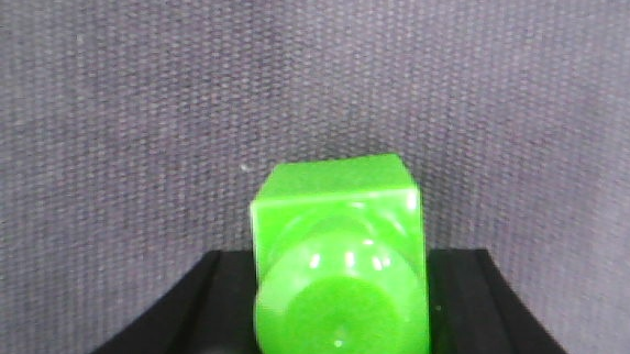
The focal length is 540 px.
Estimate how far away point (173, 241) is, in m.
0.14
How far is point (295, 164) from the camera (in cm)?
12.1
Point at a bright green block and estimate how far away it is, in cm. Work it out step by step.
Location: (341, 312)
Edge pixels: (259, 292), (426, 284)
Span in pixels = sqrt((426 - 259)**2 + (292 - 284)**2) = 167 px
Actual span ~ 2.7 cm
Depth = focal length * actual span / span in pixels = 540 * 2.7 / 167 = 8.7 cm
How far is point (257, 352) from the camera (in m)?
0.09
